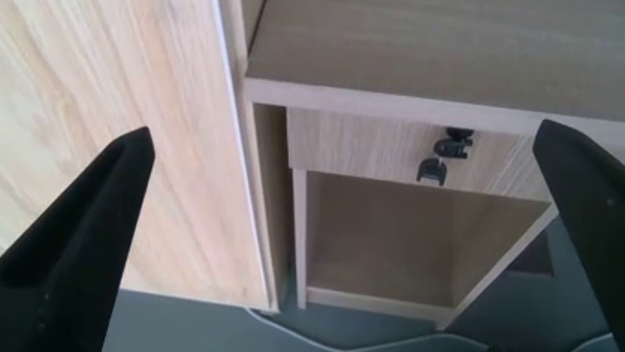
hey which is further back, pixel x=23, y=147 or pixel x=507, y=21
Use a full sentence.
Of pixel x=23, y=147 and pixel x=507, y=21, the one with the larger depth is pixel x=23, y=147.
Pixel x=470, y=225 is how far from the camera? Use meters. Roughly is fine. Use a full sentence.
By my estimate, pixel x=470, y=225 is 0.77 meters from the camera.
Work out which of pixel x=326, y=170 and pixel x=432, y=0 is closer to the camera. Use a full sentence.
Of the two, pixel x=326, y=170 and pixel x=432, y=0, the one nearest the camera is pixel x=432, y=0.
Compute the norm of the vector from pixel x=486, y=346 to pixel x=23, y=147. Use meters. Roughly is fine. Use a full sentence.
A straight line from pixel x=486, y=346 to pixel x=23, y=147 would be 0.80 meters long.
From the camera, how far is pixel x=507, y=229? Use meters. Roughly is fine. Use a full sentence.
The photo places pixel x=507, y=229 at a depth of 0.61 meters.
